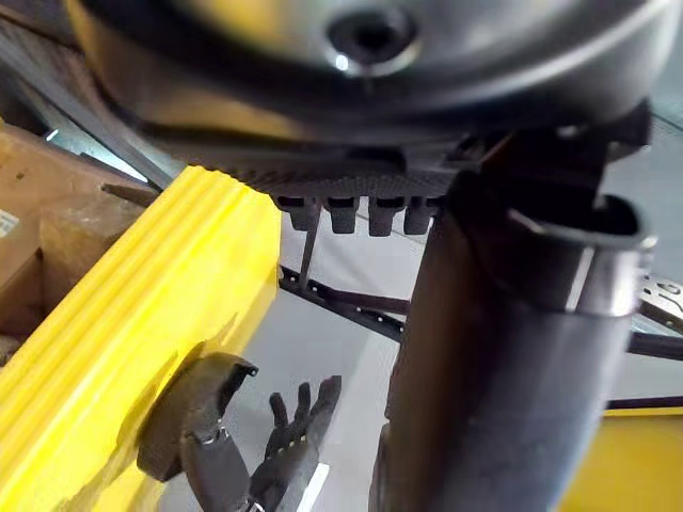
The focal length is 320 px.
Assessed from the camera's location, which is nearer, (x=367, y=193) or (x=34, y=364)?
(x=367, y=193)

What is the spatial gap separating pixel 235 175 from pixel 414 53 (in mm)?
46

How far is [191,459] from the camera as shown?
252 millimetres

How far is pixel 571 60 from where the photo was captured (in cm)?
3.9

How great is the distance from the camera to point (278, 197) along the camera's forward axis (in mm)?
101

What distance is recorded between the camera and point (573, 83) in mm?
41

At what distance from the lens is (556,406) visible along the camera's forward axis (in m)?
0.048

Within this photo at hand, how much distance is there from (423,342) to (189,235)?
23.9 centimetres

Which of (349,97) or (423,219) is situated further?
(423,219)

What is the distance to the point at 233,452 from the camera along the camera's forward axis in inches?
10.85

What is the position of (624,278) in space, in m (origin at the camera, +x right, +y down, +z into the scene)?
(0.035, 0.001, 0.042)

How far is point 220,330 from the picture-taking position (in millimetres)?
431

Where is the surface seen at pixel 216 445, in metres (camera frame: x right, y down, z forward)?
(-0.116, 0.144, 0.264)

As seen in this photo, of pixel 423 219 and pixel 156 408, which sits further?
pixel 156 408

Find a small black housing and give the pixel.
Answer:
(188, 411)

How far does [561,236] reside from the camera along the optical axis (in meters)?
0.041

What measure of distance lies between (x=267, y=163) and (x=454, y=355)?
4.9 centimetres

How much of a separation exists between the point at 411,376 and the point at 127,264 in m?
0.244
